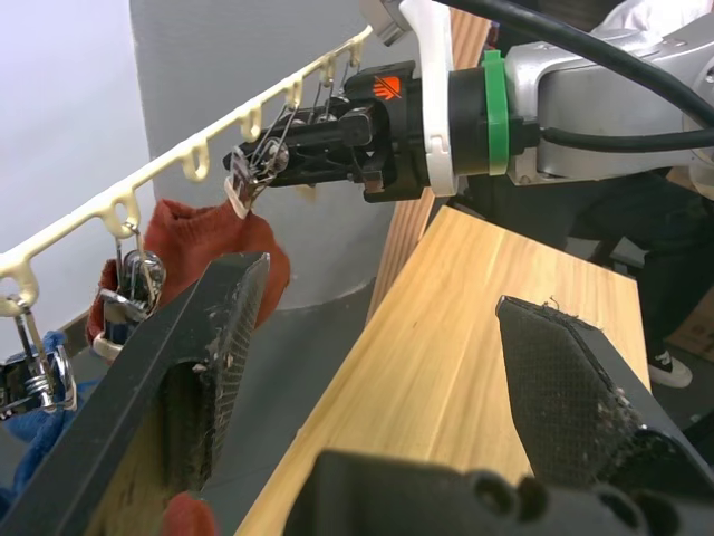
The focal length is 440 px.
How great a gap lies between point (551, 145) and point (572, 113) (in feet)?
0.052

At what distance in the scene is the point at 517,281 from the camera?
548mm

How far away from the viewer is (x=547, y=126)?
0.624ft

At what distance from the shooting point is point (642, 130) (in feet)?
0.590

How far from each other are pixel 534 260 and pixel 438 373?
0.797ft

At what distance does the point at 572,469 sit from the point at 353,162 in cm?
15.8

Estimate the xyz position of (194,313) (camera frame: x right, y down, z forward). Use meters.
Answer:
(-0.027, 0.008, 0.071)

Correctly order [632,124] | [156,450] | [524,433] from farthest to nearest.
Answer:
[632,124] > [524,433] > [156,450]

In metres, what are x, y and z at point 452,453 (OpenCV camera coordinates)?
(0.078, 0.154, 0.361)

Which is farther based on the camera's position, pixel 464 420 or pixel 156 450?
pixel 464 420

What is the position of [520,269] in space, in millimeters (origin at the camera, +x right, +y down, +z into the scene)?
(209, 4, 567)

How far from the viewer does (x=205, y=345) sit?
6.6 cm

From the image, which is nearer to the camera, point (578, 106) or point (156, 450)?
point (156, 450)

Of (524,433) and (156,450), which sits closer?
(156,450)

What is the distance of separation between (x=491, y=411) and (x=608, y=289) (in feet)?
0.831

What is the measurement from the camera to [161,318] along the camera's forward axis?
71 mm

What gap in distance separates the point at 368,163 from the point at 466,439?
0.891ft

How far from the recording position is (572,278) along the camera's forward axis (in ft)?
1.802

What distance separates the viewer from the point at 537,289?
1.760ft

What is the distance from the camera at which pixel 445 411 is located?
395 millimetres

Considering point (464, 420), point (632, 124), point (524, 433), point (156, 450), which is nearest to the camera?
point (156, 450)

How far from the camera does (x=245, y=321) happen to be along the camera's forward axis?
81mm
